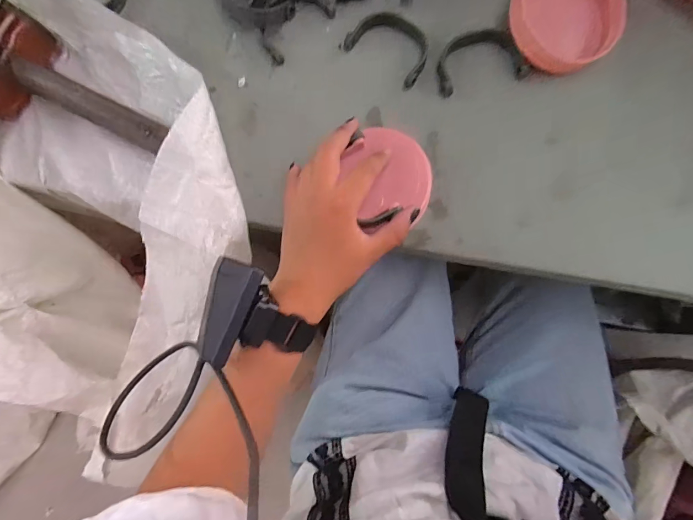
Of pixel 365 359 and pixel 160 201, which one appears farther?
pixel 365 359

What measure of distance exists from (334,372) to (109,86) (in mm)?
375

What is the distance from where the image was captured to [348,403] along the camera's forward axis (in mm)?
372

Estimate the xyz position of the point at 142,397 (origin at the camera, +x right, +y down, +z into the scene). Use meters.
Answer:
(-0.209, 0.141, 0.365)

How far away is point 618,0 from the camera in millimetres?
309

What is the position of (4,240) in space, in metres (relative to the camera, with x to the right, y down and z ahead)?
(-0.383, -0.022, 0.399)

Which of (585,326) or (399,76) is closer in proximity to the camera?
(399,76)

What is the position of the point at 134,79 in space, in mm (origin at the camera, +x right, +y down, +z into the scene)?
(-214, -181, 360)

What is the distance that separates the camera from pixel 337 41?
35.3 cm

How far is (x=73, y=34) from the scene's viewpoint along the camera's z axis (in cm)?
36.6

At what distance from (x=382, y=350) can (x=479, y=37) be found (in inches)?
12.65

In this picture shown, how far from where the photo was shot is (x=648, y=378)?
443 millimetres

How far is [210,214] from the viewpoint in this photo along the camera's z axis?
1.030 ft

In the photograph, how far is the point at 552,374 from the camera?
15.18 inches

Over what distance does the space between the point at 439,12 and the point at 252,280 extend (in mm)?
309

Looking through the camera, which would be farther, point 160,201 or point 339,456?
point 339,456

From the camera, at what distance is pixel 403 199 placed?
30.4 centimetres

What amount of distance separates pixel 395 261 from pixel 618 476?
0.311m

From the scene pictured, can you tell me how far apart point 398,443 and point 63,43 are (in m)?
0.524

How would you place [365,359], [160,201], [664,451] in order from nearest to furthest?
[160,201], [365,359], [664,451]

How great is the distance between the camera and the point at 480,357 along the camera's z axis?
453 millimetres

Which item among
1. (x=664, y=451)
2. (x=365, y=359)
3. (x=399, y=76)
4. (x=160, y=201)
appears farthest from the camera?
(x=664, y=451)

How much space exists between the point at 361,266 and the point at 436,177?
117 mm
